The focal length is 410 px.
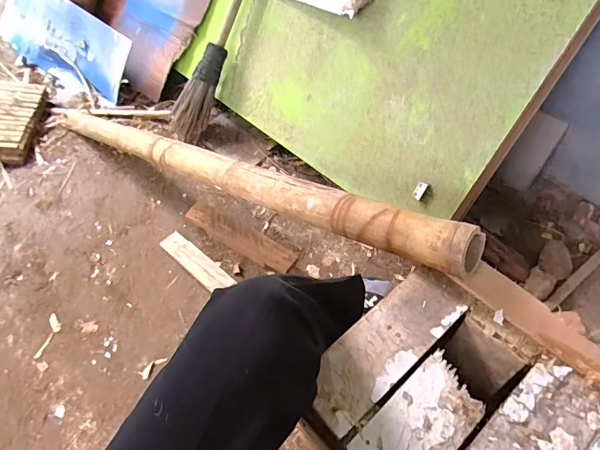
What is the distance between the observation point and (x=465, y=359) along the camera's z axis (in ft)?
1.85

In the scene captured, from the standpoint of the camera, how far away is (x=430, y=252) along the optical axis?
1.724ft

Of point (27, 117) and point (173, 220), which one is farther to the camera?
point (27, 117)

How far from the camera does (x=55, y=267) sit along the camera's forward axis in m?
1.03

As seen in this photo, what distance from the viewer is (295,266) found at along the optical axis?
0.99 m

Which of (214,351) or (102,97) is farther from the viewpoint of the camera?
(102,97)

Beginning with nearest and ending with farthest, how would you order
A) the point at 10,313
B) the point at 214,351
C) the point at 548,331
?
the point at 214,351, the point at 548,331, the point at 10,313

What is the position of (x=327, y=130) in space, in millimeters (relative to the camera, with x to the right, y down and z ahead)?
(69, -240, 1046)

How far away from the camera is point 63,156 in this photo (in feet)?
4.27

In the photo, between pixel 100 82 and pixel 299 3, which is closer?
pixel 299 3

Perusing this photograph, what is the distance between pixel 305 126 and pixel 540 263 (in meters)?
0.66

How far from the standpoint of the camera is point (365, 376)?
486mm

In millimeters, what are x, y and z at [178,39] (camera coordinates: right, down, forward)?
(-408, -621, 1379)

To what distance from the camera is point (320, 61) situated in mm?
1057

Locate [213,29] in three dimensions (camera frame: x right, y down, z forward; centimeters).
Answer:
(-27.8, -62.5, 132.1)

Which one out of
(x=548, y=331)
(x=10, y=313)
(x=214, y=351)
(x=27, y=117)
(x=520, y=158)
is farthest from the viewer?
(x=27, y=117)

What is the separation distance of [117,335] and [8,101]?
1004mm

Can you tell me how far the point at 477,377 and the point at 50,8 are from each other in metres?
1.95

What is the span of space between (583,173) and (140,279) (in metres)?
1.15

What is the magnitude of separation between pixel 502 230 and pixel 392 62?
1.614 feet

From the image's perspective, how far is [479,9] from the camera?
813 mm

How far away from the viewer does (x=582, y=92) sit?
3.049ft

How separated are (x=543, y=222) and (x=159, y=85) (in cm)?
128.1
